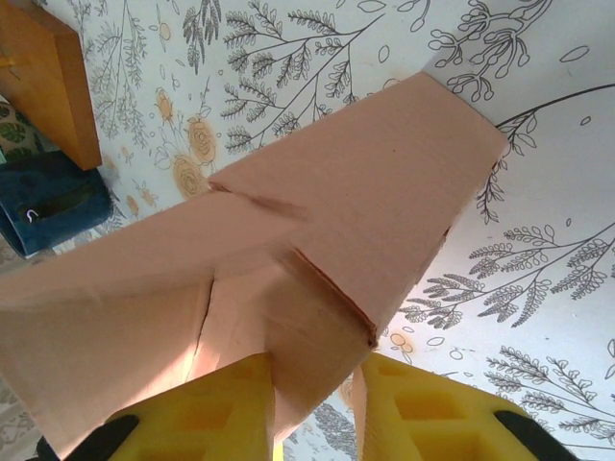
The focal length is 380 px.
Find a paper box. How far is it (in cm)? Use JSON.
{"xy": [293, 261], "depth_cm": 7.5}
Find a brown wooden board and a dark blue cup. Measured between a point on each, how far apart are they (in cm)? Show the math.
Brown wooden board: at (43, 82), depth ≈ 31.4 cm
Dark blue cup: at (52, 201), depth ≈ 32.9 cm
Gap across the image ≈ 10.0 cm
Depth gap = 32.9 - 31.4 = 1.5 cm
Straight-line distance = sqrt(gap across the image^2 + depth gap^2) = sqrt(10.0^2 + 1.5^2) = 10.1 cm
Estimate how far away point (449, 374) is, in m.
0.194
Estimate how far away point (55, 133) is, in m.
0.351
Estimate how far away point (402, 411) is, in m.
0.070
